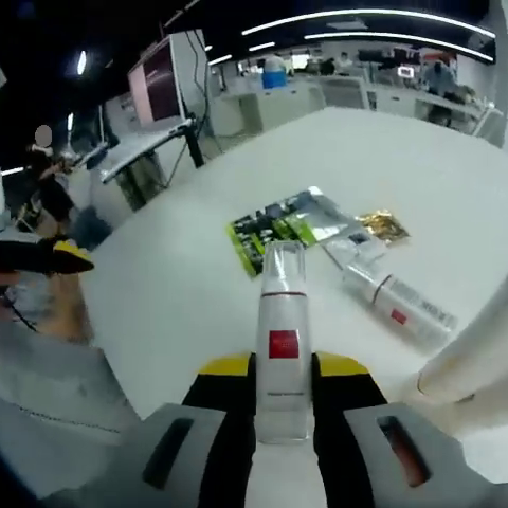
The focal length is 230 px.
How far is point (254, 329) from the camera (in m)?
0.21
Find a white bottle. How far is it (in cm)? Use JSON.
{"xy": [284, 339], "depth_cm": 11.0}
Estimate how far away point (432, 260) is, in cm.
23.1
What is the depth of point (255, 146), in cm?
58.2
